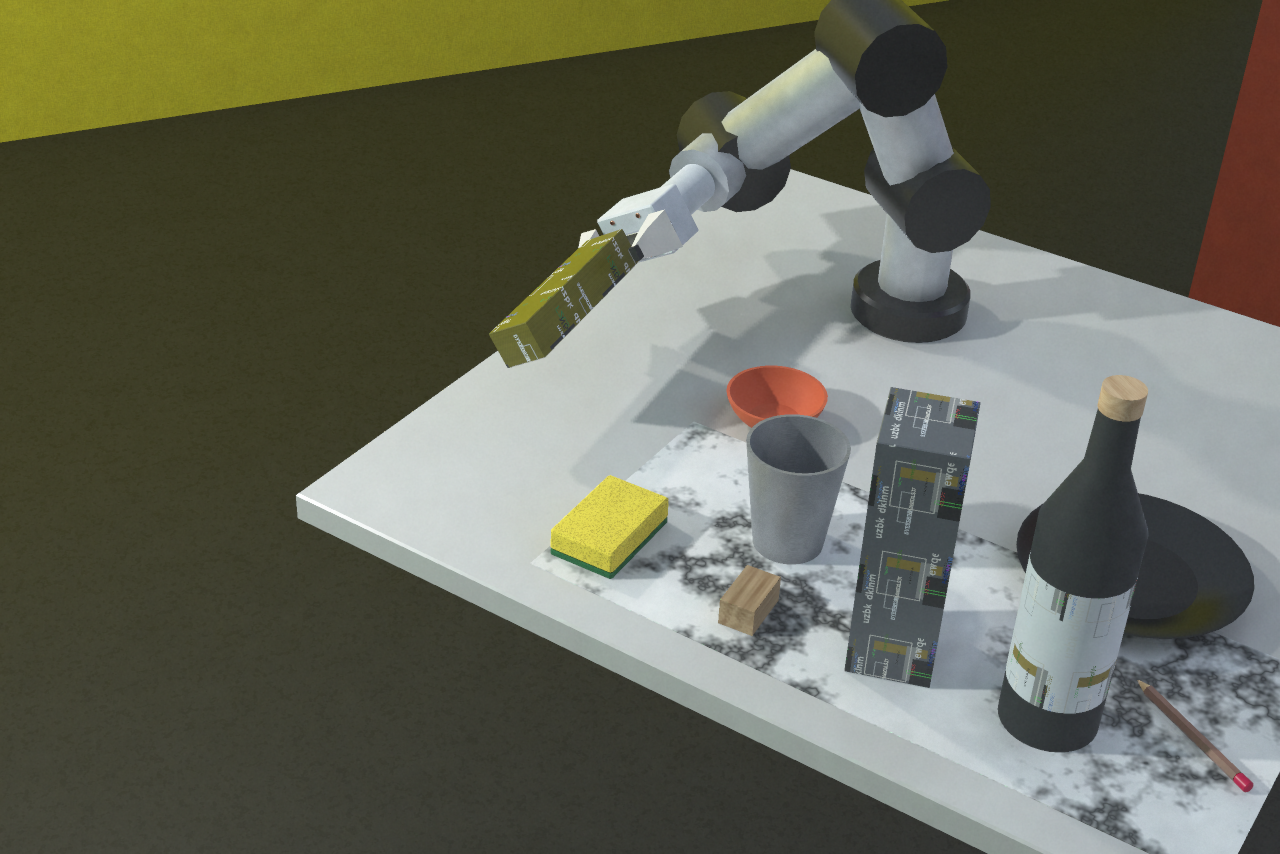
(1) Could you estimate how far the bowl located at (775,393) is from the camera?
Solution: 1.69 metres.
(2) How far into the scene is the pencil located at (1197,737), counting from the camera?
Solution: 1.34 metres.
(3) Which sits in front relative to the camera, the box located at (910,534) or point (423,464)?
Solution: The box located at (910,534).
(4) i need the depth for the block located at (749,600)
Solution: 1.42 metres.
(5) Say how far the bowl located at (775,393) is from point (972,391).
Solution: 0.20 metres.
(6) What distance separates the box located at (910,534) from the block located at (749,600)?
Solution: 0.17 metres.
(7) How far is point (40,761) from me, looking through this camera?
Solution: 2.47 metres.
